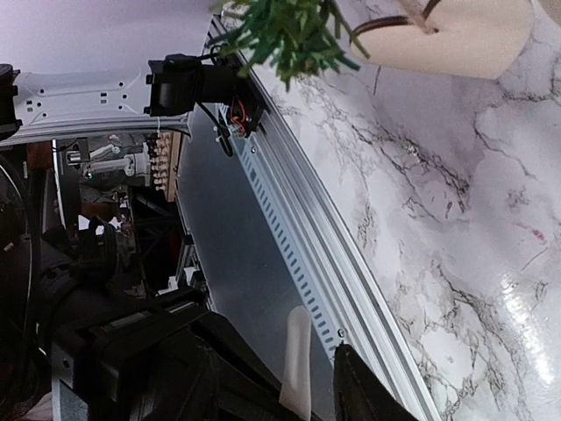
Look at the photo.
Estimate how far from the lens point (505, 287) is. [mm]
155 mm
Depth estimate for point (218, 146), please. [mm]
562 mm
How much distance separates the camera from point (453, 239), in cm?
19.1 cm
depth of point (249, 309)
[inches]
20.4 in
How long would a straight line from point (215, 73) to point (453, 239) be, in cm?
38.7 cm
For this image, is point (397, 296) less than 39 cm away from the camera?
yep
